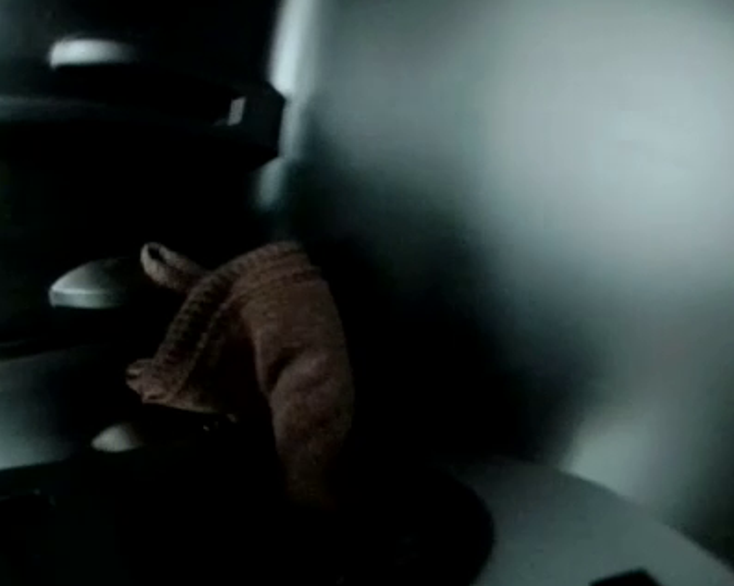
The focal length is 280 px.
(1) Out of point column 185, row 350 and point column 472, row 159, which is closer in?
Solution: Point column 472, row 159
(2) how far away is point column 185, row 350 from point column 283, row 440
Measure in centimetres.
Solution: 5.1cm
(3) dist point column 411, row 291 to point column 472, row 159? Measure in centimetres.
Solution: 3.9cm
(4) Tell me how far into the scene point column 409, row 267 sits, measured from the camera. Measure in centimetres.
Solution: 8.2cm
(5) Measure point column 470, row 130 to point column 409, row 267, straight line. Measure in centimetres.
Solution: 4.1cm
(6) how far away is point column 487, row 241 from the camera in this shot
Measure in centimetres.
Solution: 7.0cm
